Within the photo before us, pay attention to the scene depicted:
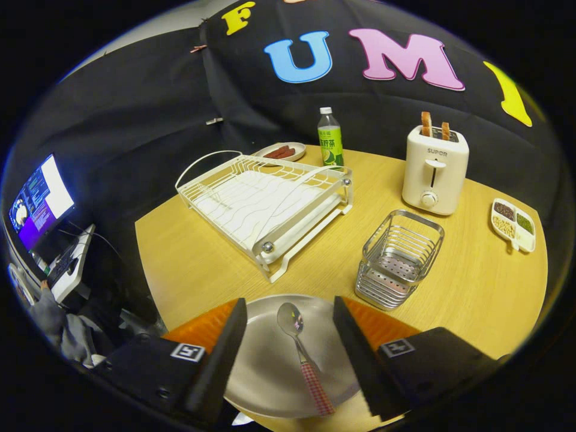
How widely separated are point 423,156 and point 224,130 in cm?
106.0

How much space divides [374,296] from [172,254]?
16.67 inches

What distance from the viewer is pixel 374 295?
0.201 metres

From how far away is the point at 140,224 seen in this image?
0.591 m

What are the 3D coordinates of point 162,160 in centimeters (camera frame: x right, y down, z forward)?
(-67.3, -34.9, 86.1)

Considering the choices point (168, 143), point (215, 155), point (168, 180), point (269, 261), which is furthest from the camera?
point (215, 155)

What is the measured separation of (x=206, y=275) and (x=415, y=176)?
1.446ft

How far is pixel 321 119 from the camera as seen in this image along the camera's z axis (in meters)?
0.438

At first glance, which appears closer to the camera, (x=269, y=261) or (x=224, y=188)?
(x=269, y=261)

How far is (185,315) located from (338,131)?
22.00 inches

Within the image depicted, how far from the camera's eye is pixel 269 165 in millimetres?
642

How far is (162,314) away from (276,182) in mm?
444

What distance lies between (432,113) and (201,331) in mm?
733

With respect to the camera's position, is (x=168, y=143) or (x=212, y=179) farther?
(x=168, y=143)

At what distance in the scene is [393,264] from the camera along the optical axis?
24.8cm

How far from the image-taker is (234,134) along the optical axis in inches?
40.32

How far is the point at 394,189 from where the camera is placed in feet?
1.368

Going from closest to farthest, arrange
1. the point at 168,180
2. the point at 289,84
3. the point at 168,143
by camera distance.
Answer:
1. the point at 289,84
2. the point at 168,143
3. the point at 168,180

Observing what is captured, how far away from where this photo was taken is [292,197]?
1.459ft

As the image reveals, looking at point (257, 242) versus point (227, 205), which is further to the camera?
point (227, 205)

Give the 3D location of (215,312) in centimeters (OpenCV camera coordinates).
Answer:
(-5.0, 7.5, 11.1)

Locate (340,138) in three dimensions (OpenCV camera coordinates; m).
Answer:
(0.134, -0.231, 0.458)

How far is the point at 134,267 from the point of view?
89.1 cm
